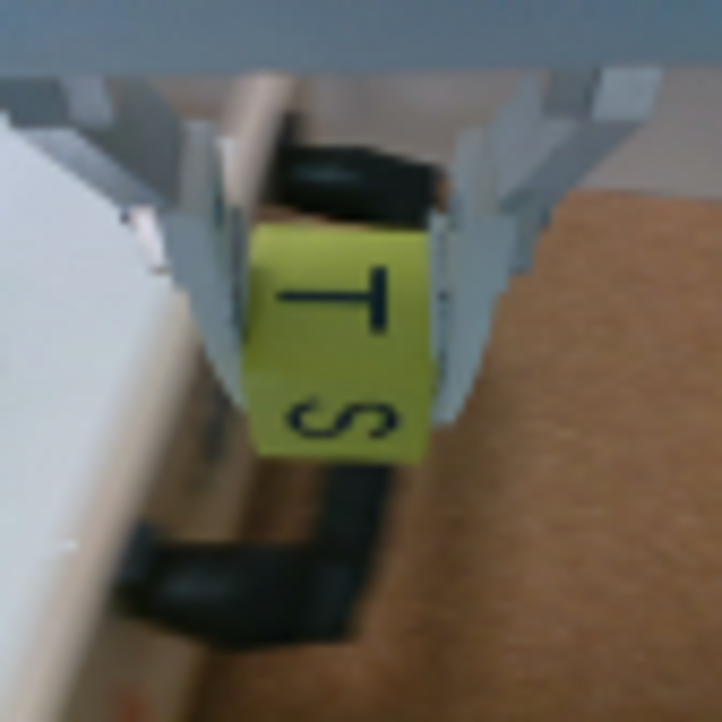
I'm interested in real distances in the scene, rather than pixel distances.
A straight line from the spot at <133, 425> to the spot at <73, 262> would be eleven centimetres long.
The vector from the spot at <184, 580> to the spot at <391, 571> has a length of nineteen centimetres.
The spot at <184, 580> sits twenty-seven centimetres from the camera.
